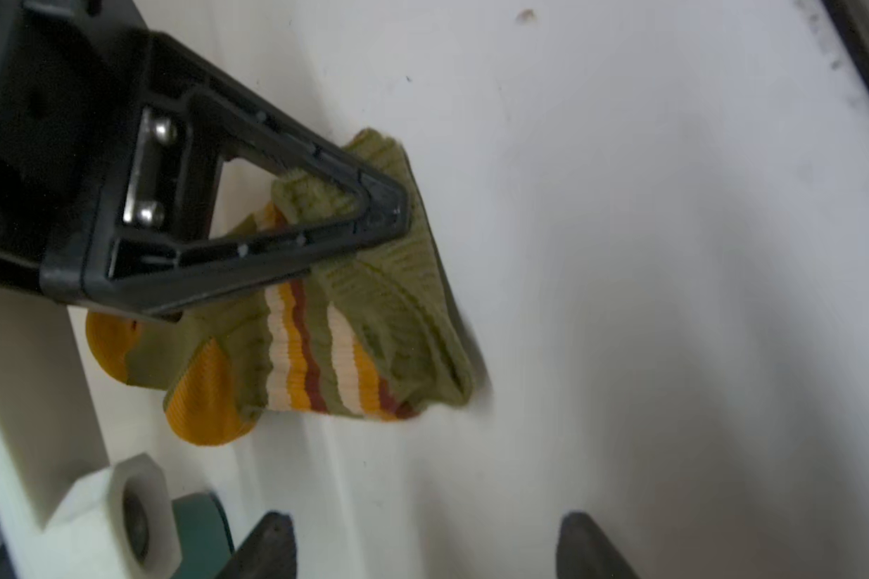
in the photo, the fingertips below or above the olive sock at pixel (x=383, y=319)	Below.
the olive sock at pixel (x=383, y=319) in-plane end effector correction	Left 1 centimeter, then up 2 centimeters.
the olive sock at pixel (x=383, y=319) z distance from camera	13 centimeters.
